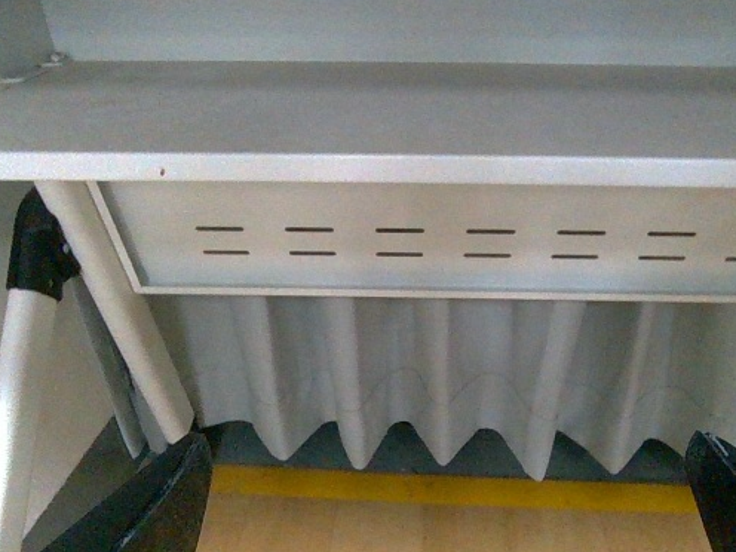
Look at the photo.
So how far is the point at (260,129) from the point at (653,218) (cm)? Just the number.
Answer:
35.6
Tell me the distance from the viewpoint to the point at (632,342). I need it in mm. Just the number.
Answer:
665
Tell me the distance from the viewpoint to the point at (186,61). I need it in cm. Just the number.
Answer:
52.6
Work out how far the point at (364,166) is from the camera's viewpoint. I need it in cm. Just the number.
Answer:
37.4
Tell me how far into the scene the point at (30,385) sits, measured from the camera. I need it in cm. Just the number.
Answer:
49.8
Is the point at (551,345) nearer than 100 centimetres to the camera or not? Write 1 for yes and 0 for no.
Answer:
1
